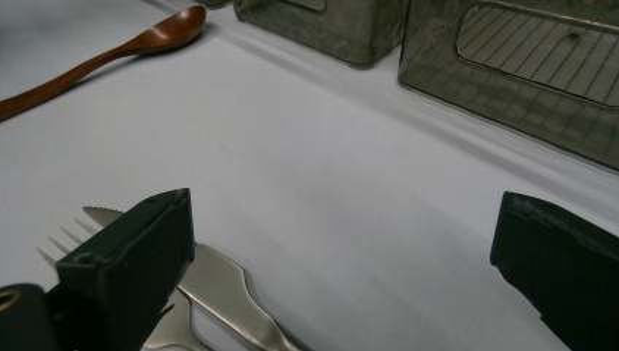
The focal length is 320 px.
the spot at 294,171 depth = 170 millimeters
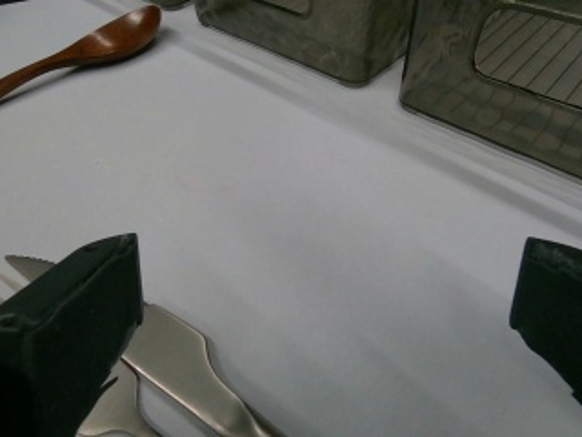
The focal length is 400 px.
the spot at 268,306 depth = 141 millimeters
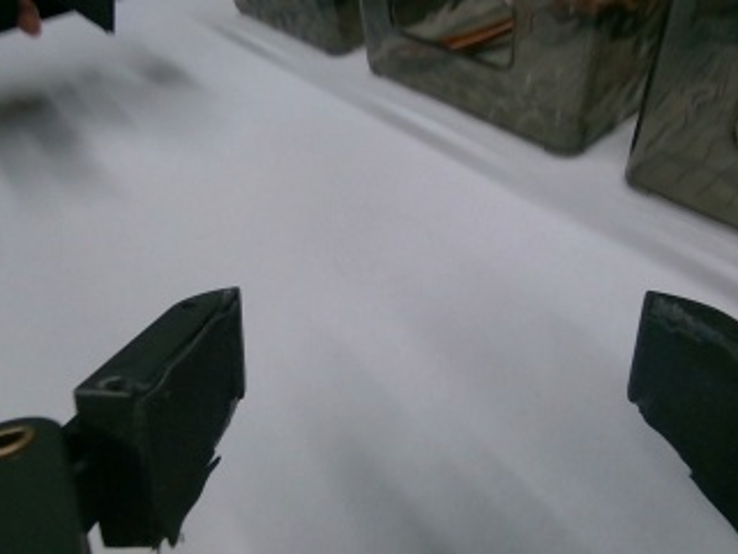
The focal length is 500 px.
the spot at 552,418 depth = 139 millimeters
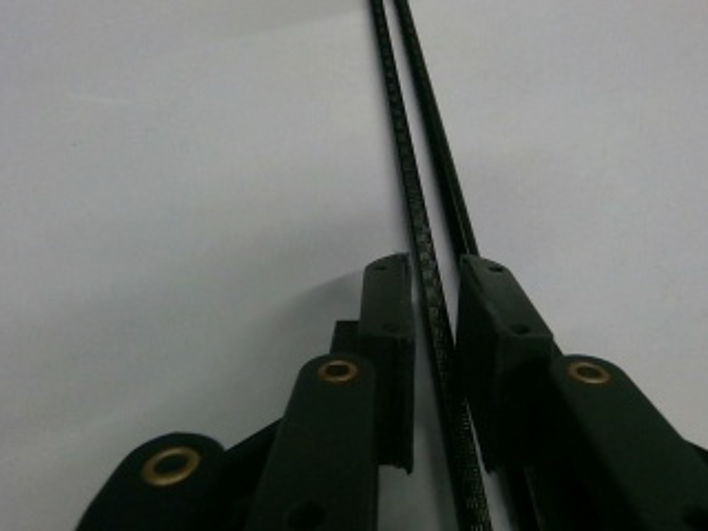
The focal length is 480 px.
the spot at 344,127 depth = 147 millimeters
